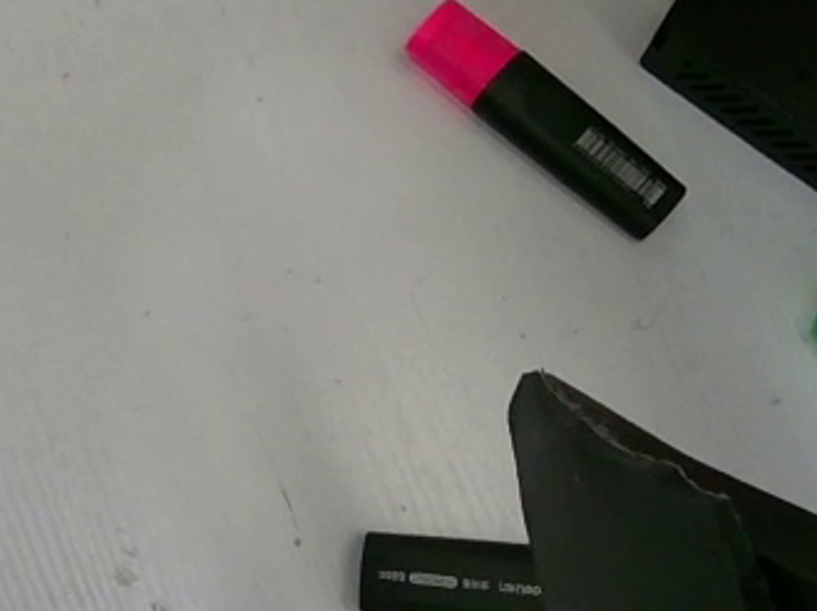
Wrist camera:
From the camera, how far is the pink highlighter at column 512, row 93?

32.6cm

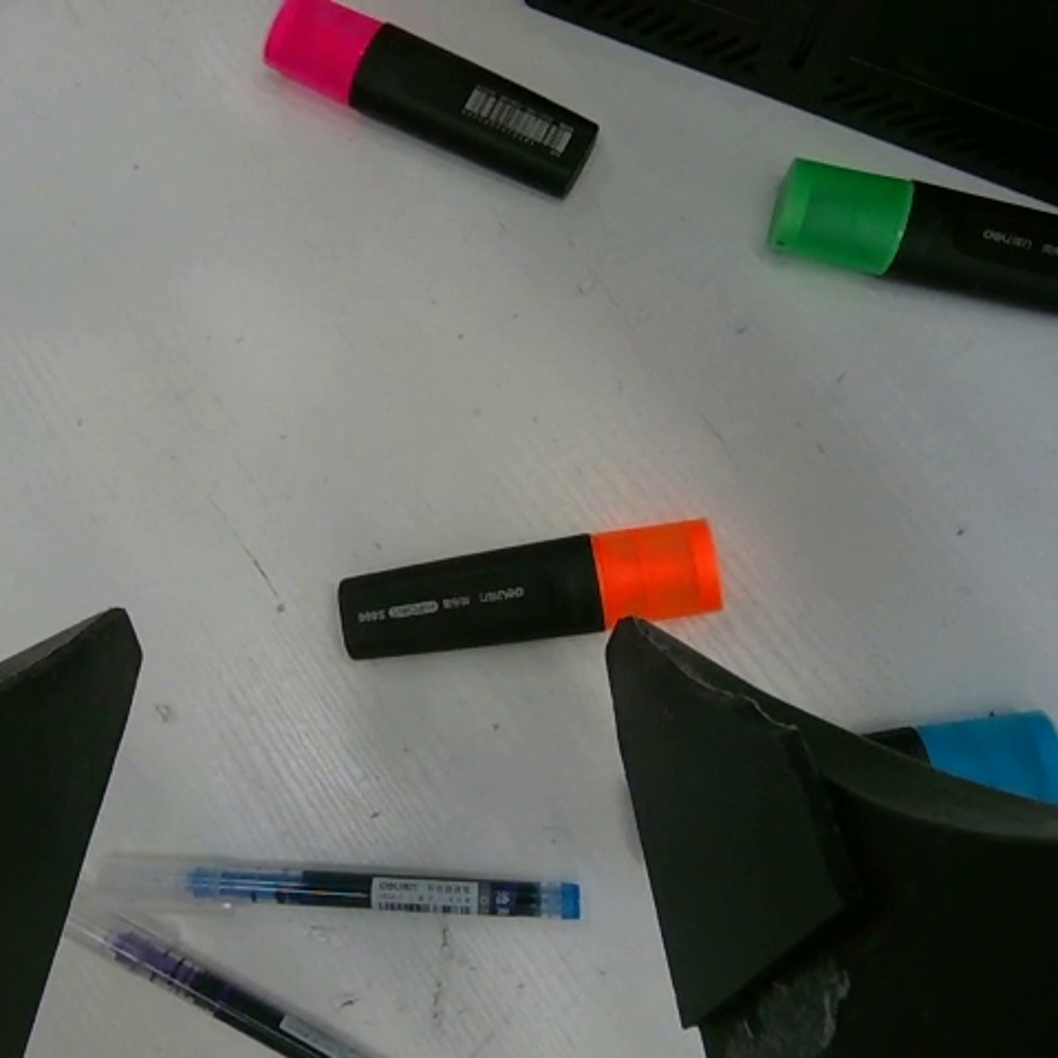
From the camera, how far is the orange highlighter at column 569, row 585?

23.5cm

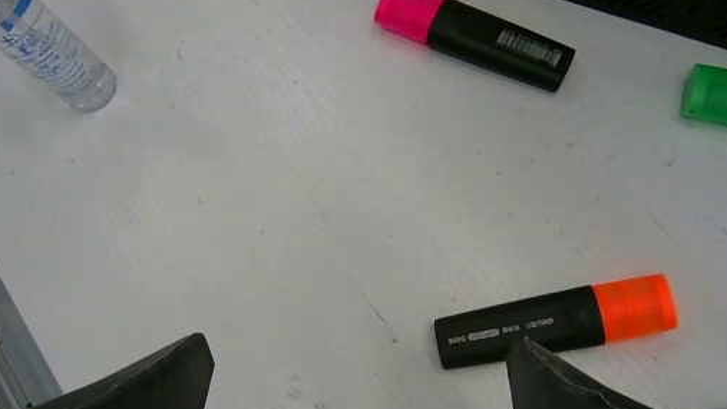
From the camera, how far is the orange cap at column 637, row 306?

24.4cm

